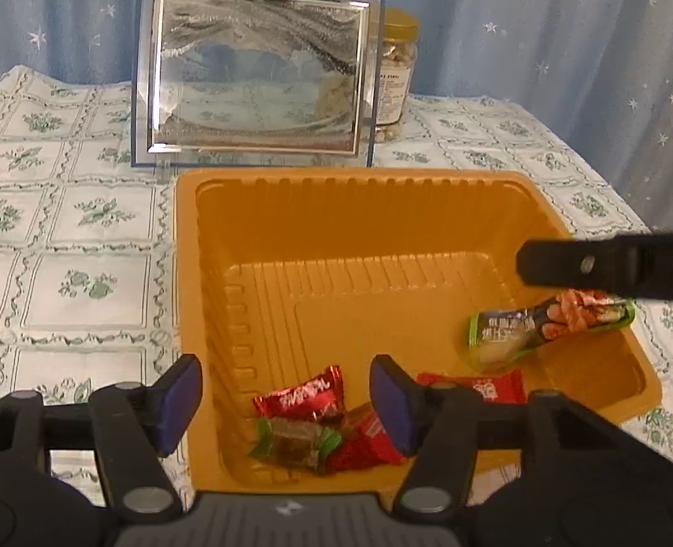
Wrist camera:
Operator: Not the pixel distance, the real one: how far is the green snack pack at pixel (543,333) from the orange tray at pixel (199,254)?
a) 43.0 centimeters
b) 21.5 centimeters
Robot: b) 21.5 centimeters
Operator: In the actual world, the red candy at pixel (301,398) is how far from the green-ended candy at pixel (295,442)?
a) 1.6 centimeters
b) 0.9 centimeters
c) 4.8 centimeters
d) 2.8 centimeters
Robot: d) 2.8 centimeters
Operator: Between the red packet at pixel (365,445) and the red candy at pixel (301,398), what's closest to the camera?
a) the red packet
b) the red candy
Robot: a) the red packet
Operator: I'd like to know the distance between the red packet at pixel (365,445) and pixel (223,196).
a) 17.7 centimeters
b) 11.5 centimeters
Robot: a) 17.7 centimeters
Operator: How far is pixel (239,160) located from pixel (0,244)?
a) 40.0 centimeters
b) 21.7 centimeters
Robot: b) 21.7 centimeters
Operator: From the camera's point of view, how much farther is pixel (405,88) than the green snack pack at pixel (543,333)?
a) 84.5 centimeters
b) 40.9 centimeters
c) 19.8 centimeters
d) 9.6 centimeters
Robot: c) 19.8 centimeters
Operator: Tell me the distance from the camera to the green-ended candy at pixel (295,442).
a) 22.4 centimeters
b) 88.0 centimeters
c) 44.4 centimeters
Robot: a) 22.4 centimeters
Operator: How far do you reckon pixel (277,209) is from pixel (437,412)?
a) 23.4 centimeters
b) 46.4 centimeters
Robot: a) 23.4 centimeters
